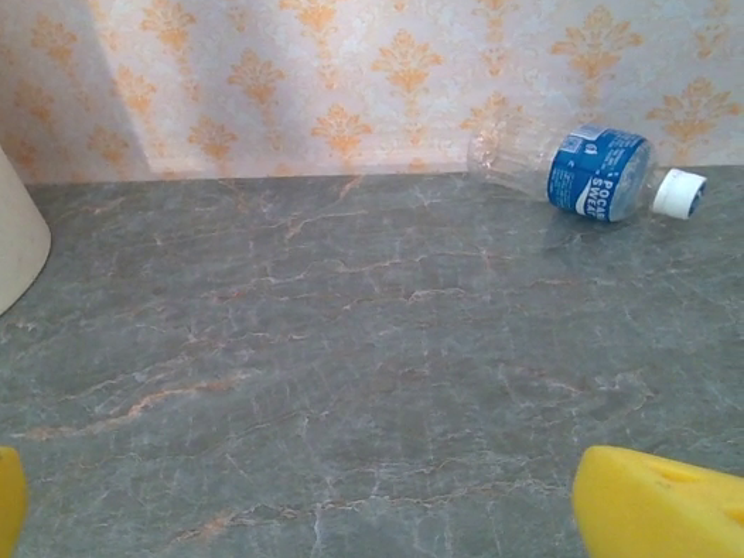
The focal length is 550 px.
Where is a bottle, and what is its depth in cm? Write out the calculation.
Pixel: (594, 171)
Opposite edges: (471, 141), (701, 198)
Span in the image = sqrt((701 - 471)^2 + (198 - 141)^2) = 237 px
Physical span: about 16.4 cm
Distance = focal length * physical span / span in the image = 550 * 16.4 / 237 = 38.1 cm
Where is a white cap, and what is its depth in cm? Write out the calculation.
Pixel: (679, 192)
Opposite edges: (671, 216), (687, 173)
Span in the image = sqrt((687 - 671)^2 + (216 - 173)^2) = 46 px
Physical span: about 3.0 cm
Distance = focal length * physical span / span in the image = 550 * 3.0 / 46 = 35.9 cm
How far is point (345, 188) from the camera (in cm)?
52.5
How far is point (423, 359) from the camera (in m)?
0.364
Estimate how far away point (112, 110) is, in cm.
60.1
